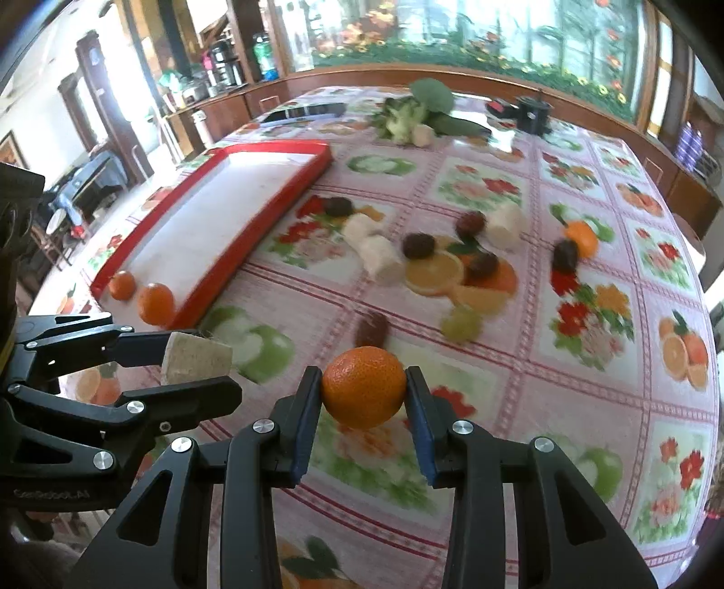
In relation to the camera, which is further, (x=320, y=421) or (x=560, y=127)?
(x=560, y=127)

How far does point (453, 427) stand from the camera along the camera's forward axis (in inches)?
2.99

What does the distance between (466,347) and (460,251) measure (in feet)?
0.272

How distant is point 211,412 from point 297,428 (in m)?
0.047

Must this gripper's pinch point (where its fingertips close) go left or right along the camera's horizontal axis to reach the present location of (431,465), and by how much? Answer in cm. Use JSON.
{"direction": "right", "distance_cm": 1.9}

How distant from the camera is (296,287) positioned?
20.8 cm

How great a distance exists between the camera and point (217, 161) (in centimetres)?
34.7

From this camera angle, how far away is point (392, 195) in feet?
0.846

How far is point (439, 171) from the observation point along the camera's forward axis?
0.276 meters

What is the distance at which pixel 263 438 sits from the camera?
0.071m

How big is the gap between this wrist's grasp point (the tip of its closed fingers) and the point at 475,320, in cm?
8.0

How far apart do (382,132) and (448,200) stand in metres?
0.173

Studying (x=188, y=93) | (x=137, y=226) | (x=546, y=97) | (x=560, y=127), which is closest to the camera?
(x=137, y=226)

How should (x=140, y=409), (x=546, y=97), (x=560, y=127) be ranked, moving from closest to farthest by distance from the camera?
1. (x=140, y=409)
2. (x=560, y=127)
3. (x=546, y=97)

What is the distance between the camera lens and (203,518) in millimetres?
49

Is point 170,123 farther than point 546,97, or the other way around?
point 170,123

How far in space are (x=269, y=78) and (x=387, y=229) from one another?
1497 millimetres

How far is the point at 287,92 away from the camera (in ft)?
3.769

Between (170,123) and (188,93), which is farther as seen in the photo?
(170,123)

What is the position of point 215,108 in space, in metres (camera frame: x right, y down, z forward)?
(-0.833, -1.124, 1.160)

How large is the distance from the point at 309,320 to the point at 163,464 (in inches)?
5.58

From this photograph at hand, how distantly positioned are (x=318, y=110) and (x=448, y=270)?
448mm

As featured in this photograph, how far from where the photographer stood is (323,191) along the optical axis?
277 mm

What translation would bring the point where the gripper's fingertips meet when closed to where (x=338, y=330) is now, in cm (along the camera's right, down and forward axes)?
(-1.5, -1.8, 5.3)

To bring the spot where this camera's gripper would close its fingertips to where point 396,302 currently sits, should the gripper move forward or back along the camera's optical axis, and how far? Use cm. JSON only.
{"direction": "forward", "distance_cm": 6.0}

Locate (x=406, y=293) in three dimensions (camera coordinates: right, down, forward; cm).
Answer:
(3.3, -0.6, 19.3)

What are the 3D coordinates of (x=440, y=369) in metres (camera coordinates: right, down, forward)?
(0.049, 0.040, 0.159)
